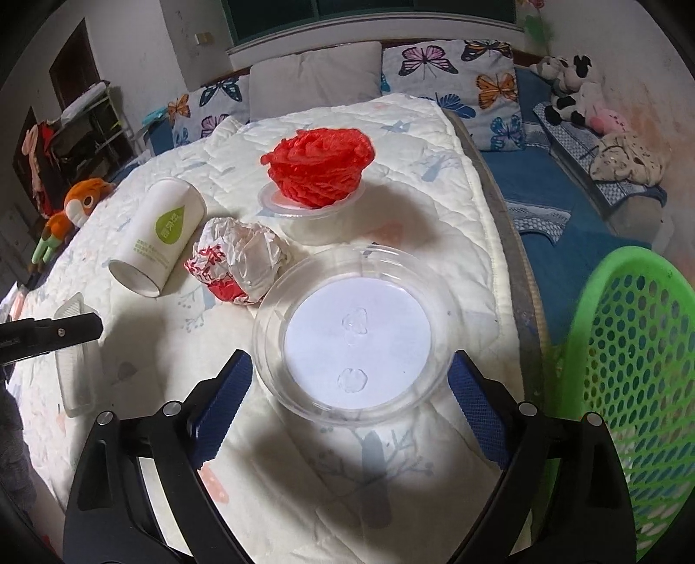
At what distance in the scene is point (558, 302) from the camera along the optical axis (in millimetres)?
424

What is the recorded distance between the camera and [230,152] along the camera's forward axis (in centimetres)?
35.6

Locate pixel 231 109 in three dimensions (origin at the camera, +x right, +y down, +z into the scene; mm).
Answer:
(-534, -772, 941)

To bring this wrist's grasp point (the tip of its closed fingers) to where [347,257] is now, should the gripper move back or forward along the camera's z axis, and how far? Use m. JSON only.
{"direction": "forward", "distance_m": 0.040}

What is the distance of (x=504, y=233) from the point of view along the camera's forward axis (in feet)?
0.583

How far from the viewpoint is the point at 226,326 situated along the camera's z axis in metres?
0.152

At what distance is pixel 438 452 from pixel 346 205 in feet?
0.461

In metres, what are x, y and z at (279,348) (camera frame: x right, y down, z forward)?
(-0.038, 0.037, 0.138)

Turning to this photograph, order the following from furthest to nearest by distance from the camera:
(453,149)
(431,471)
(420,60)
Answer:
(420,60) → (453,149) → (431,471)

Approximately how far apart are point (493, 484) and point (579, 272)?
61.1cm

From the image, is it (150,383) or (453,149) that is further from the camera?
(453,149)

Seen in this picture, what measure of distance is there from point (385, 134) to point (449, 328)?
10.29 inches

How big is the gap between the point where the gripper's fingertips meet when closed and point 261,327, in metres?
0.056

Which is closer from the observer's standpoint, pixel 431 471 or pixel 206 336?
pixel 431 471

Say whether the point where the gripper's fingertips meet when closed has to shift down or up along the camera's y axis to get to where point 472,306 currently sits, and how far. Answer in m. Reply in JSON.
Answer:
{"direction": "up", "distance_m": 0.022}

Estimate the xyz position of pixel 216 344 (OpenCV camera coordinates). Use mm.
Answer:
(-81, 39, 145)

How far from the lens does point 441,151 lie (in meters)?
0.249

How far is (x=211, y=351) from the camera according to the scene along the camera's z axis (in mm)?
142

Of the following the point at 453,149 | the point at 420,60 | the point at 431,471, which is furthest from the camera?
the point at 420,60

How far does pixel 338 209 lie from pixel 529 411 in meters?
0.140

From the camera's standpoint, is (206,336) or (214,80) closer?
(206,336)

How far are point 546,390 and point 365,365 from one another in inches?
3.84

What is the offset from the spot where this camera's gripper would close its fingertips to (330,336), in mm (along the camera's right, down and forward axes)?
(-11, -7, 8)

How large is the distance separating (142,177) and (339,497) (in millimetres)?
673

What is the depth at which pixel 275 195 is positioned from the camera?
0.164 meters

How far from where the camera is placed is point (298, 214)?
0.152 m

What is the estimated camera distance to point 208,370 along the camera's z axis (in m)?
0.135
